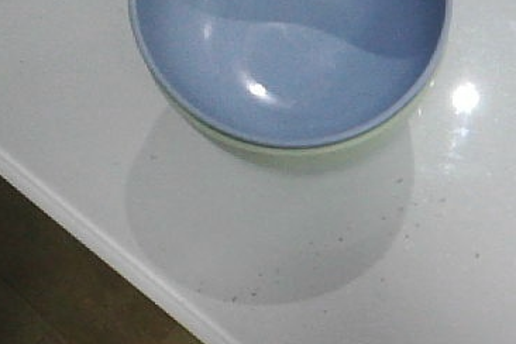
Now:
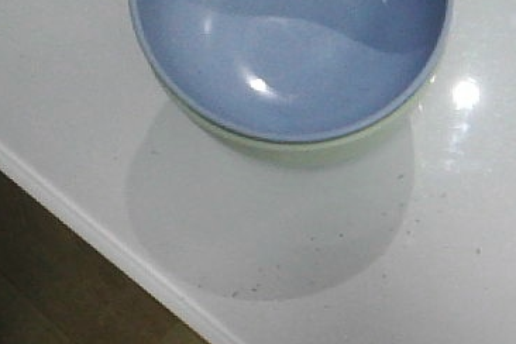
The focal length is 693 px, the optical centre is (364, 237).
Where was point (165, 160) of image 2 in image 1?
[165, 164]
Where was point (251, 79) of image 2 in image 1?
[251, 84]
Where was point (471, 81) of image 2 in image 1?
[470, 85]
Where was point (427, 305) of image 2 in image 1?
[427, 309]
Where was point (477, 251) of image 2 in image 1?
[476, 255]
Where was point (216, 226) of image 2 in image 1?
[215, 230]
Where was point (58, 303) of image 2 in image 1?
[57, 307]
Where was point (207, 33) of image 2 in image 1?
[207, 38]
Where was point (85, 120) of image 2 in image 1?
[85, 125]
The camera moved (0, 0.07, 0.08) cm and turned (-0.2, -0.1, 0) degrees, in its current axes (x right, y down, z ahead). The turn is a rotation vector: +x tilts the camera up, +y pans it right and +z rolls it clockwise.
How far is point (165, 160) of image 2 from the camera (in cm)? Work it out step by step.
In image 1: (165, 164)
Lens distortion: small
Without the rotation = (165, 164) rotated by (0.2, 0.1, 0) degrees = (166, 162)
Disparity in y = 162 − 160 = 2 px, too small to triangulate
Depth by eye ≈ 34.7 cm
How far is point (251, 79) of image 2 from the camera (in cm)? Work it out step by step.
In image 1: (251, 84)
Lens distortion: small
Without the rotation = (251, 84) rotated by (0.2, 0.1, 0) degrees = (252, 82)
Disparity in y = 82 − 79 = 3 px, too small to triangulate
Depth by eye ≈ 34.6 cm
